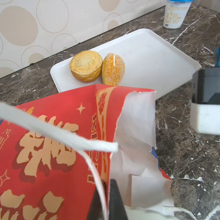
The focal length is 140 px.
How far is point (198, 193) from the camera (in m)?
0.244
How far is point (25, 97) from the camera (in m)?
0.396
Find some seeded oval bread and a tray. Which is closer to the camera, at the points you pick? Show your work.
Seeded oval bread: at (113, 69), depth: about 34.7 cm
Tray: at (152, 65), depth: about 42.2 cm
Compare the depths: 34.7 < 42.2
Closer: seeded oval bread
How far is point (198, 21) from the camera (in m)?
0.540
